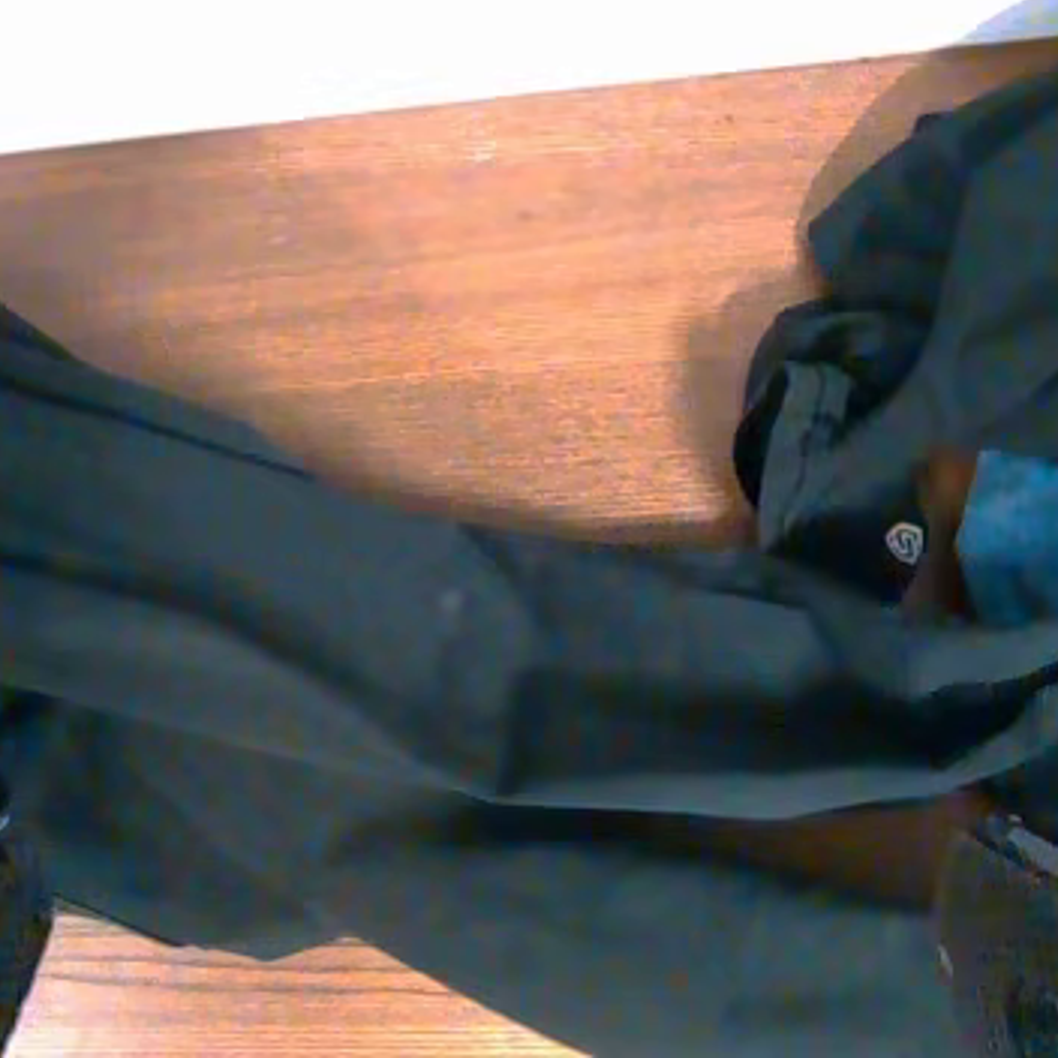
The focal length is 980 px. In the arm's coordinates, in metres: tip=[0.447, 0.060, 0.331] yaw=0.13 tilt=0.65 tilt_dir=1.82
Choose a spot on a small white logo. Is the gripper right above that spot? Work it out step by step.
Small white logo: at (906, 536)
Where the gripper would land: (560, 767)
Error right in the image ≈ 0.149 m
Error up in the image ≈ 0.097 m
Image right, in the arm's axes = (cos(yaw), sin(yaw)) = (cos(0.13), sin(0.13)) = (0.992, 0.130)
Image up, in the arm's axes = (-sin(yaw), cos(yaw)) = (-0.130, 0.992)
Move = error right × image right + error up × image up = 0.149 × (0.992, 0.130) + 0.097 × (-0.130, 0.992) = (0.135, 0.116) m
New position = tip + move = (0.447, 0.060) + (0.135, 0.116) = (0.582, 0.176) m
Distance to move = √(0.135² + 0.116²) = 0.178 m
Lined up (within 0.02 m)? 0.178 ≥ 0.02, so no
